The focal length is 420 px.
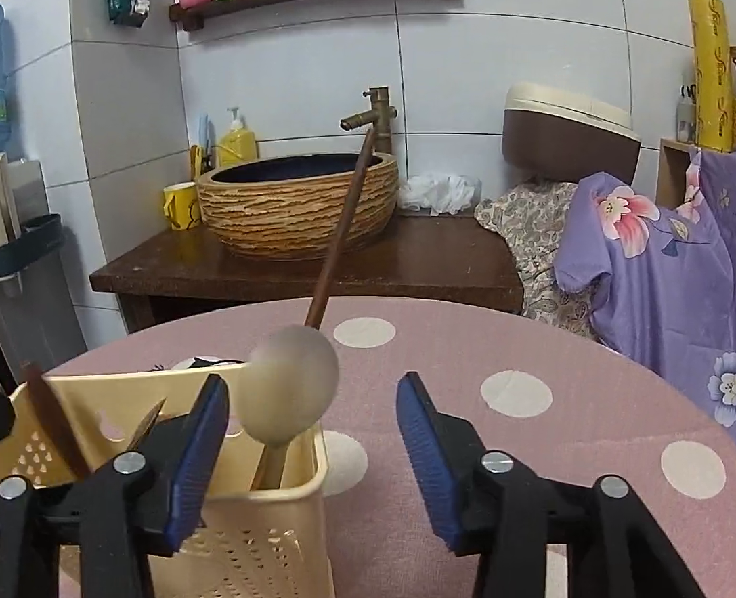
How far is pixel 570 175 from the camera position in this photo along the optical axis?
70.0 cm

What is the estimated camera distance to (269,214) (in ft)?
2.02

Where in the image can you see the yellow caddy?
(244, 557)

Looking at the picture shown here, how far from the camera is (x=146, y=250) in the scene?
31.43 inches

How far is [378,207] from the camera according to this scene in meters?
0.69

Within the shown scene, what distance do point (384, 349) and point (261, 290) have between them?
26.7 centimetres

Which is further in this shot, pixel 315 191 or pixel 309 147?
pixel 309 147

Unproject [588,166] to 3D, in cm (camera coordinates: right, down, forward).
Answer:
(42.4, -23.9, 67.8)

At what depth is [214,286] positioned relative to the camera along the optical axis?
0.64 meters

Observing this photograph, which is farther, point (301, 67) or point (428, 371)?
point (301, 67)

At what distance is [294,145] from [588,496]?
103.0cm

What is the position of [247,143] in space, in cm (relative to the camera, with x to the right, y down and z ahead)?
(-29.1, -38.5, 94.7)

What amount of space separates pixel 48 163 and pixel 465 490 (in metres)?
0.97

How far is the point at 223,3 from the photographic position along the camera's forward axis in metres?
0.75

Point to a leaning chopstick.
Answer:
[338, 239]

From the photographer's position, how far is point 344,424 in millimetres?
346

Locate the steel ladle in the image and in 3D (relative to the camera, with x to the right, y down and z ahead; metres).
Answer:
(290, 391), at (-0.022, 0.027, 0.115)

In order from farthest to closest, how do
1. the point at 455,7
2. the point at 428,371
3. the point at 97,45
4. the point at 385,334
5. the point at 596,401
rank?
the point at 455,7 → the point at 97,45 → the point at 385,334 → the point at 428,371 → the point at 596,401

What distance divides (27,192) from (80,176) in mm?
146

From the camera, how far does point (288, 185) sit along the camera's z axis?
0.60 m
